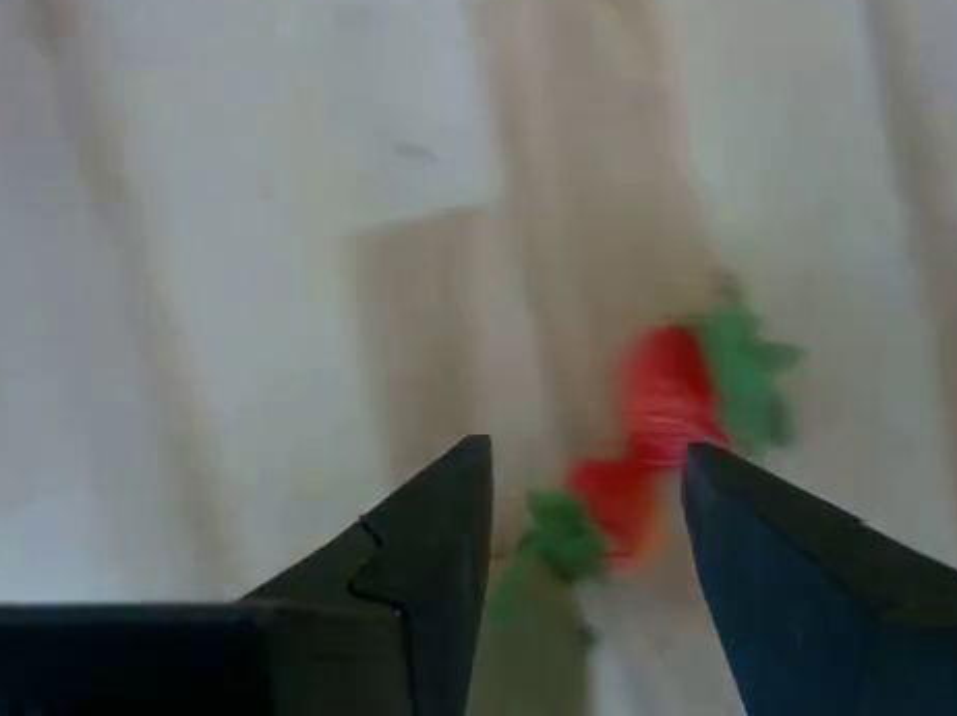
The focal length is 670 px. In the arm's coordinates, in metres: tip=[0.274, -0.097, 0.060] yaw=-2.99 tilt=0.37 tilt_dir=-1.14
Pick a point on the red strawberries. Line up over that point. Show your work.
Red strawberries: pixel (657, 419)
Spot straight below the gripper: (594, 431)
Offset right in the picture ≈ 0.014 m
Offset up in the picture ≈ 0.004 m
Picture right, in the arm's axes = (cos(yaw), sin(yaw)) = (cos(-2.99), sin(-2.99)) = (-0.989, -0.151)
Picture up, in the arm's axes = (-sin(yaw), cos(yaw)) = (0.151, -0.989)
Move = offset right × picture right + offset up × picture up = 0.014 × (-0.989, -0.151) + 0.004 × (0.151, -0.989) = (-0.013, -0.006) m
Goal = tip + move = (0.274, -0.097) + (-0.013, -0.006) = (0.261, -0.103) m
Length of the move = √((-0.013)² + (-0.006)²) = 0.014 m
Already lined up (within 0.02 m)? 0.014 < 0.02, so yes
